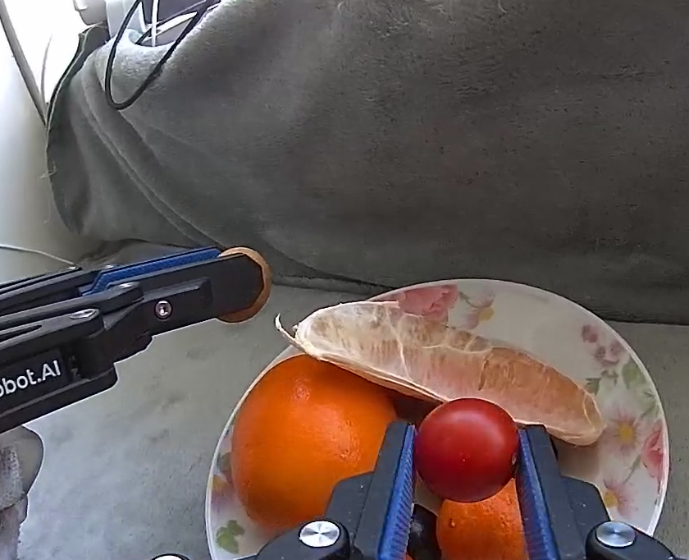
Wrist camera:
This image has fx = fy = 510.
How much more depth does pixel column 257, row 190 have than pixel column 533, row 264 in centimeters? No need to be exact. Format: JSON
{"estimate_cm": 7}

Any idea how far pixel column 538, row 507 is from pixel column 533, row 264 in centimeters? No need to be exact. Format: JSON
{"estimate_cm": 17}

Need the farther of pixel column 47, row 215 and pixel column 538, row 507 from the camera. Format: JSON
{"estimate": "pixel column 47, row 215"}

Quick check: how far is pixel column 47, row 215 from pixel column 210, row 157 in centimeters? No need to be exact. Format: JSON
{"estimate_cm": 31}

